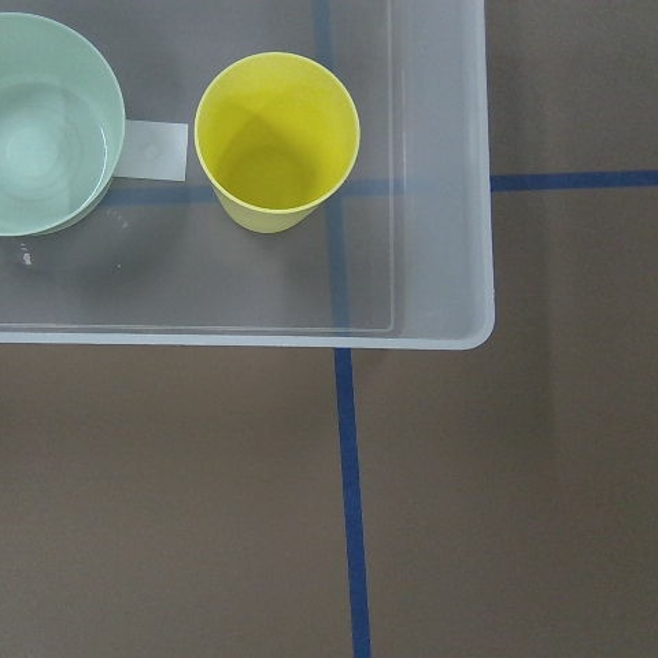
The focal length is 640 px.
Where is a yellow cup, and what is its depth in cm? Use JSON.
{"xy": [277, 137], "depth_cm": 36.2}
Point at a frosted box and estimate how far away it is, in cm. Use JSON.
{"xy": [147, 336], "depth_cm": 26.8}
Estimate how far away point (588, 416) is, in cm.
37.2
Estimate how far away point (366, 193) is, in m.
0.379
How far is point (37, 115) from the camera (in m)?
0.376
